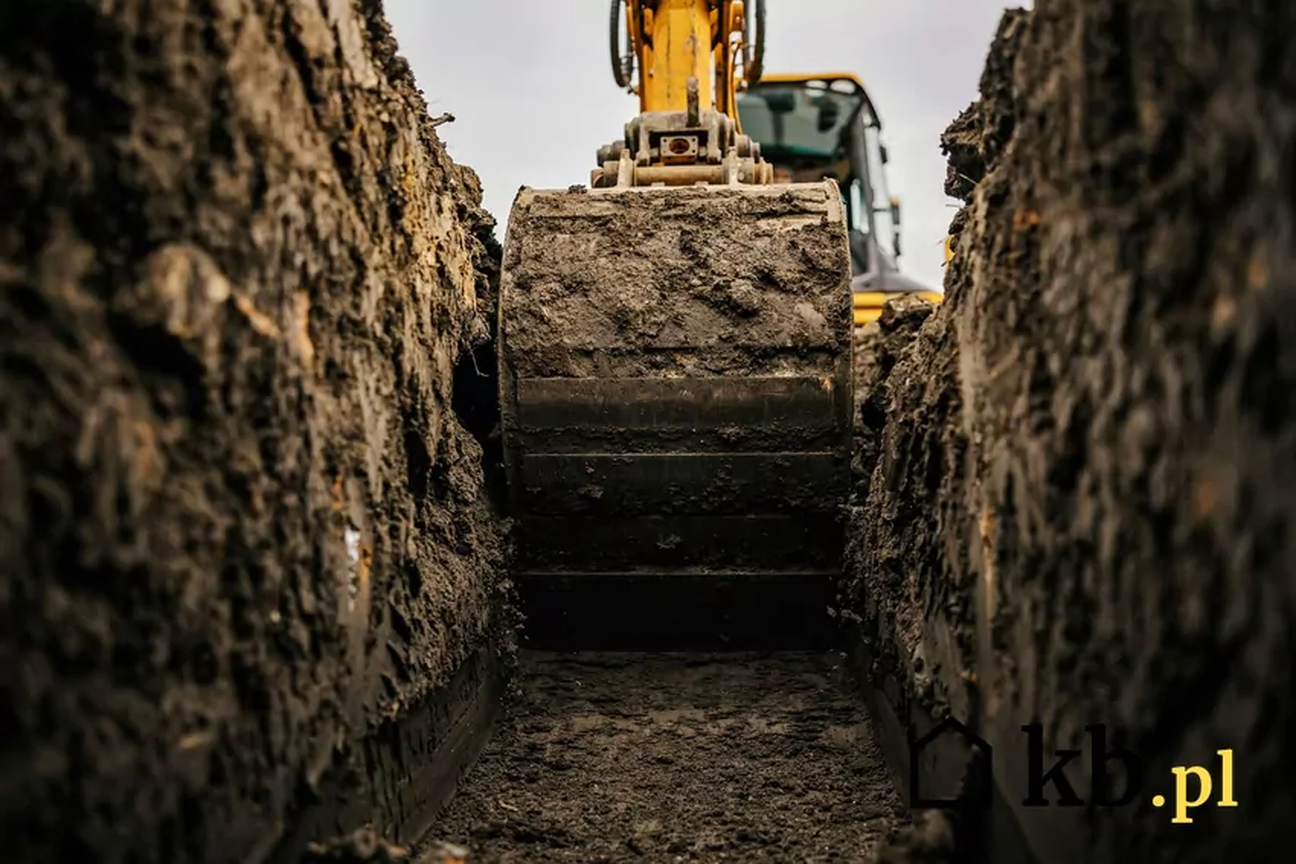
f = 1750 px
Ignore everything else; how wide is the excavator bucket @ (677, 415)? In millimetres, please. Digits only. 585
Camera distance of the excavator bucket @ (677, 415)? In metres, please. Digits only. 2.954
